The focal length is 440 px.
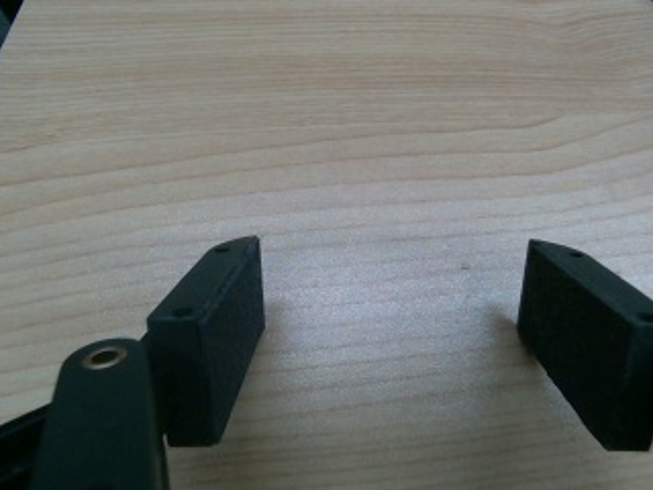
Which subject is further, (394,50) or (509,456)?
(394,50)

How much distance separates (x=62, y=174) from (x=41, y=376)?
59 millimetres

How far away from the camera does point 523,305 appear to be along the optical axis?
0.098m

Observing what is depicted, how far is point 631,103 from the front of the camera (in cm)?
14.0

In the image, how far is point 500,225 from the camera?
11.9cm

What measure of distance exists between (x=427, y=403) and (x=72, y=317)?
0.286ft

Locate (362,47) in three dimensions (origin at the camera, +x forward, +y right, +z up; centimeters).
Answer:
(15.7, 1.3, 7.0)

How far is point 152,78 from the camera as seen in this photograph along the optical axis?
15.2cm

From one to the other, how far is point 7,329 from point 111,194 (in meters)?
0.042

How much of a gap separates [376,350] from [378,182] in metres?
0.049

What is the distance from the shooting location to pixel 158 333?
6.5 cm

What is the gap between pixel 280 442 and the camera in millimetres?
95

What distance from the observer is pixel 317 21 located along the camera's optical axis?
0.166 m

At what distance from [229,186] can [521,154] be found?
0.087 m

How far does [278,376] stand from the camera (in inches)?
4.02

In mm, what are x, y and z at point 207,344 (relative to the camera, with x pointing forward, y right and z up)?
(65, -17, -14)

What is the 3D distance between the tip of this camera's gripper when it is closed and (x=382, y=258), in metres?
0.005

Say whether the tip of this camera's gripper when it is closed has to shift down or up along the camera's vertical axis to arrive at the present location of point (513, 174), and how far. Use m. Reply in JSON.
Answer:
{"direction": "up", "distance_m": 0.028}

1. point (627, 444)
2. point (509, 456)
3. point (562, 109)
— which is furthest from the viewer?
point (562, 109)

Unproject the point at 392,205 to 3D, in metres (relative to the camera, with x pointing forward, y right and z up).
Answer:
(0.124, 0.019, 0.011)

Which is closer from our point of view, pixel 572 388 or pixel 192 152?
pixel 572 388

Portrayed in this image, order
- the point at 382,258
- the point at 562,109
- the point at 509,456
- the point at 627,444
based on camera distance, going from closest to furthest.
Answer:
the point at 627,444
the point at 509,456
the point at 382,258
the point at 562,109

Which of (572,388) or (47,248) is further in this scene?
(47,248)

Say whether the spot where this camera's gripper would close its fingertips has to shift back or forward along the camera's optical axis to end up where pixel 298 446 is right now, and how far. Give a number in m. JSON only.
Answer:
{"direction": "back", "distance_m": 0.018}

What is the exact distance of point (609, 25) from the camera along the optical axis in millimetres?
160

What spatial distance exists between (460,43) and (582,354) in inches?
4.93

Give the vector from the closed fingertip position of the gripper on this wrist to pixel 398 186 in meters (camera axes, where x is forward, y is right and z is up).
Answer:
(0.014, 0.005, 0.024)
